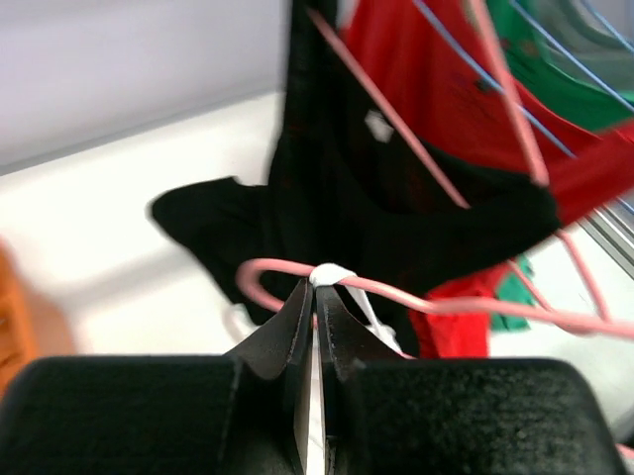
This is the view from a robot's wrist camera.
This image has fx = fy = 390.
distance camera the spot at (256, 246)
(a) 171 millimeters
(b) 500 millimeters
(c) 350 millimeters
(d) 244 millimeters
(b)
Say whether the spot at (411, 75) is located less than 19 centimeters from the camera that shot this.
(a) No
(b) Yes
(a)
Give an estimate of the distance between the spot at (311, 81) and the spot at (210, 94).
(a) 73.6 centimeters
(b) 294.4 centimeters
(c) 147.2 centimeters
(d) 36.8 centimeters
(d)
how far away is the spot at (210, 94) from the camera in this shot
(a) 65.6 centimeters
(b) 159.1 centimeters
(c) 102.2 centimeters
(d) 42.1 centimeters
(a)
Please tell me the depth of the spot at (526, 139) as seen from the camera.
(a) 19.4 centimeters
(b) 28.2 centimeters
(a)
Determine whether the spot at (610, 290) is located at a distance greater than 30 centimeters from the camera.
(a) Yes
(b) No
(a)
